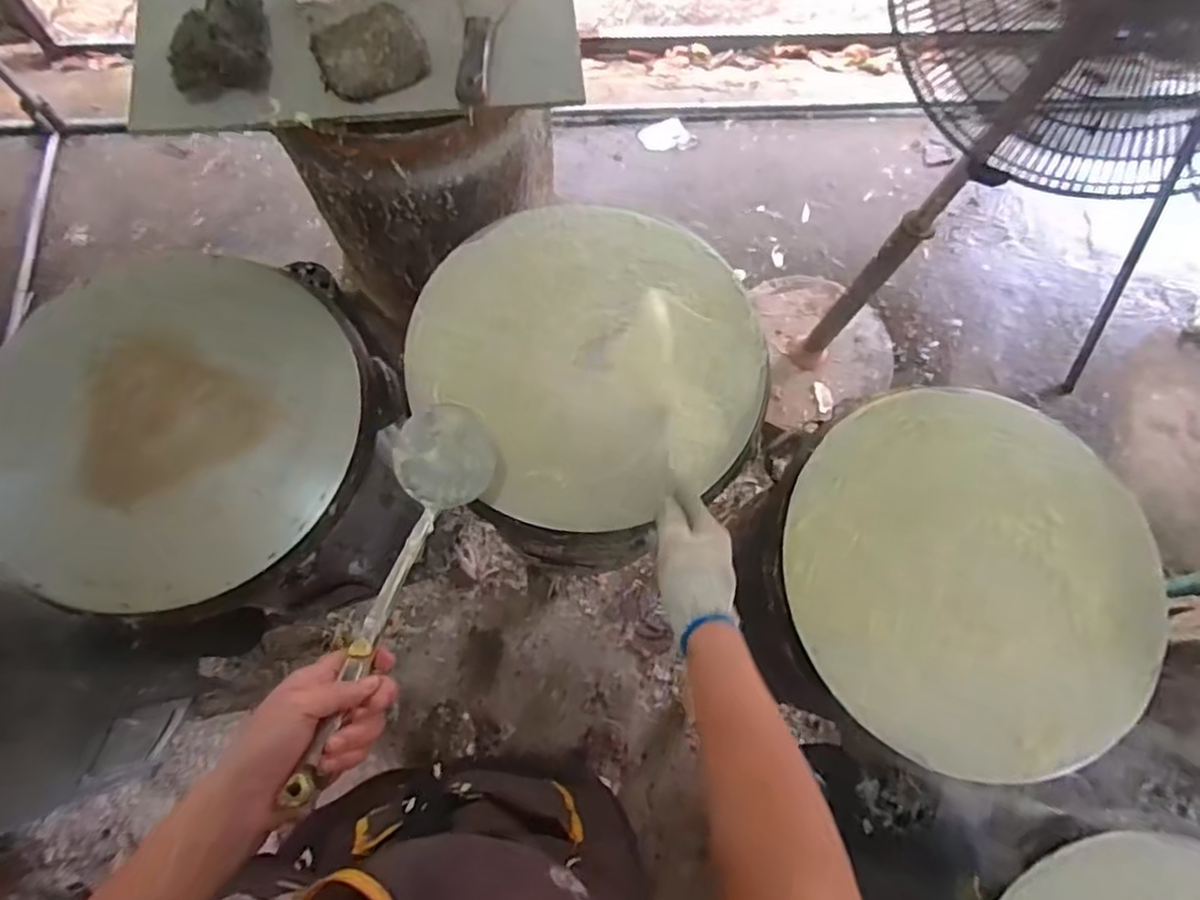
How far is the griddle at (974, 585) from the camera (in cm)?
65.7
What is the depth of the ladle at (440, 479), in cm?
52.4
